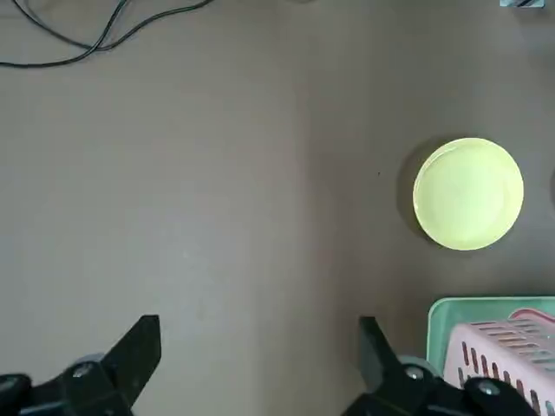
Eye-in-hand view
Q1. To grab the pink basket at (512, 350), do I steer left or right?
A1. right

Q2. How far forward must the end effector still travel before its fingertips draw even with the pink basket?
A2. 23.8 centimetres

Q3. How big a vertical shift, in the gripper's frame, aims the gripper at the pink basket?
A3. 14.8 centimetres down

